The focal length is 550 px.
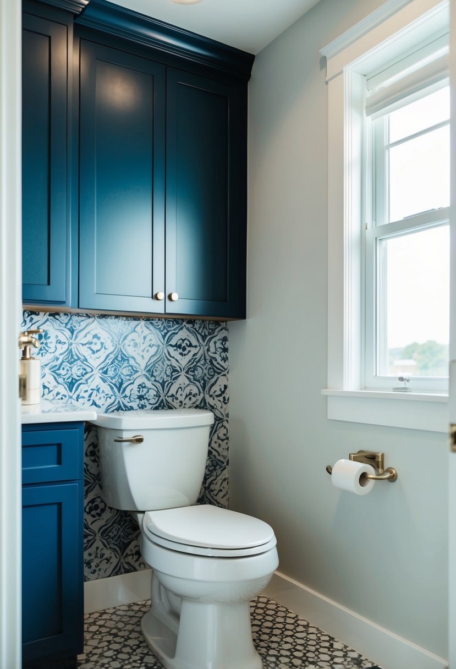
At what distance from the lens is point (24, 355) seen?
1927 millimetres

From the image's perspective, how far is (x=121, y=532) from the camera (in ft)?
7.48

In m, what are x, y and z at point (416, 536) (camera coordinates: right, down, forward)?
(0.56, 0.60, 1.62)

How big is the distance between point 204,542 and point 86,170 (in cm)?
139

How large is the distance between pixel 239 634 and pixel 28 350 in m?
1.16

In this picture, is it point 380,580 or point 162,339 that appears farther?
point 162,339

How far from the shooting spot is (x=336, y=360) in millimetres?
1927

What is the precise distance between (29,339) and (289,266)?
1059mm

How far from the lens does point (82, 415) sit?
5.62 feet

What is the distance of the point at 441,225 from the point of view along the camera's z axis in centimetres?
168

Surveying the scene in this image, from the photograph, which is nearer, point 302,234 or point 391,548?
point 391,548

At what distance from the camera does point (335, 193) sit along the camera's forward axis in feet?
6.39

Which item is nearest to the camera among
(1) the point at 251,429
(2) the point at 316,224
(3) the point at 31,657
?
(3) the point at 31,657

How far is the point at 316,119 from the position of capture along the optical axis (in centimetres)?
206

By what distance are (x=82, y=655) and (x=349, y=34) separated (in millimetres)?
2281

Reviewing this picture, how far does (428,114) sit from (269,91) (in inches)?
32.7

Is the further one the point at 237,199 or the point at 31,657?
the point at 237,199

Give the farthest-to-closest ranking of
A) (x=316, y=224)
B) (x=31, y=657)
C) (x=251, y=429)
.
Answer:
(x=251, y=429)
(x=316, y=224)
(x=31, y=657)

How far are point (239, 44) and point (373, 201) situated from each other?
0.99 m

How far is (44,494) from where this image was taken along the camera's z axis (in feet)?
5.46

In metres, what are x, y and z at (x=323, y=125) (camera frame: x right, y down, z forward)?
(0.35, -0.78, 2.03)

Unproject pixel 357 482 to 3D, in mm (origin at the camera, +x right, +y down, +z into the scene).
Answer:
(396, 453, 1672)

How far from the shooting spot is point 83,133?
2049mm
